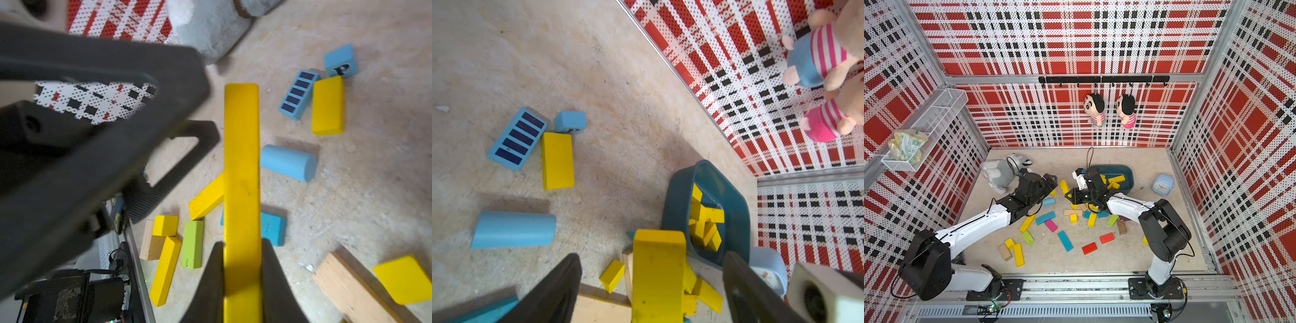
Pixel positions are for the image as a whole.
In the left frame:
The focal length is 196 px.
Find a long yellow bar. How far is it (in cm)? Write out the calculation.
Position in the image: (242, 161)
Opposite edges: (224, 203), (260, 203)
Span in the image = 260 - 224 = 36 px
Real span ≈ 1.4 cm
Depth = focal length × real span / span in the image = 196 × 1.4 / 36 = 7.6 cm
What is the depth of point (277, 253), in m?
0.220
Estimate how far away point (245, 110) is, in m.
0.083
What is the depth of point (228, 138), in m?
0.081
